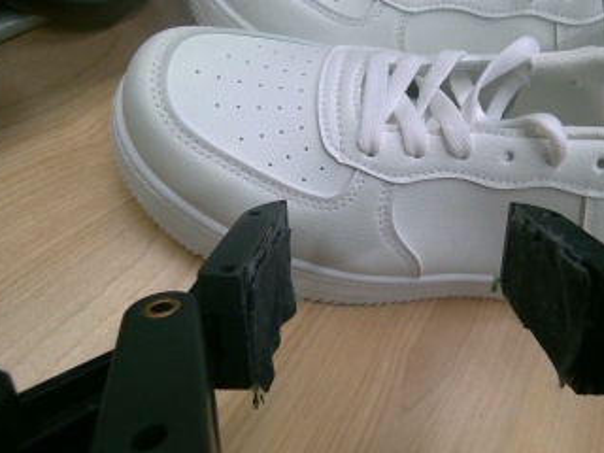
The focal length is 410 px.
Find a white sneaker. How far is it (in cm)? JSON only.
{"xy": [261, 117], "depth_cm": 14.5}
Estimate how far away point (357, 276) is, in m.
0.164
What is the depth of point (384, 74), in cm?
15.1
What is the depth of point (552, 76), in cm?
16.2
